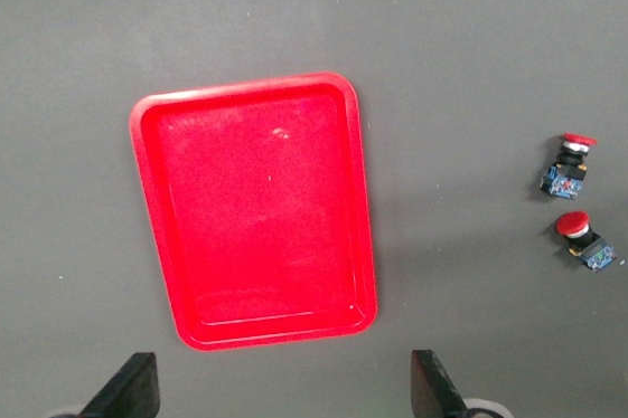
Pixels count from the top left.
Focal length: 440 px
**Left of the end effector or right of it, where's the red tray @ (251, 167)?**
Left.

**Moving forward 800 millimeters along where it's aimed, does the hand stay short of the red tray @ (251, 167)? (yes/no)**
No.

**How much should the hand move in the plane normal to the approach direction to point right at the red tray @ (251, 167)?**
68 millimeters to the left; 90 millimeters up.

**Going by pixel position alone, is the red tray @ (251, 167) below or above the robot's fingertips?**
Above.

